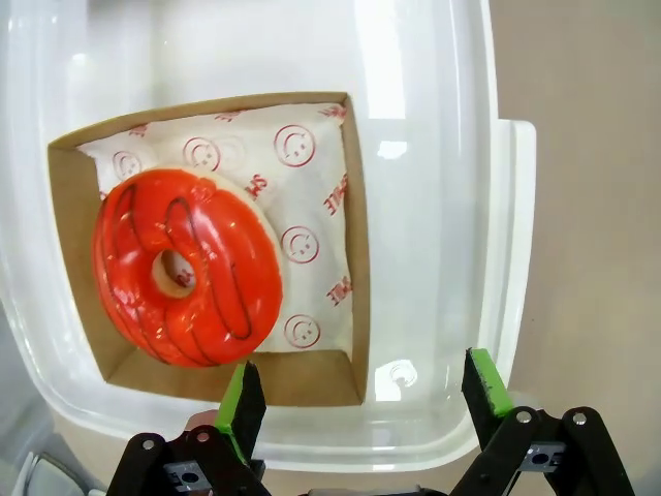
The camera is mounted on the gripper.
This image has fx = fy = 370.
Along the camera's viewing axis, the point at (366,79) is 14.0 centimeters out.
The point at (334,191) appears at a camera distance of 15.4 centimeters.
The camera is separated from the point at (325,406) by 16.0 centimeters.
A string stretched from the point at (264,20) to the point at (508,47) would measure 10.8 centimeters.
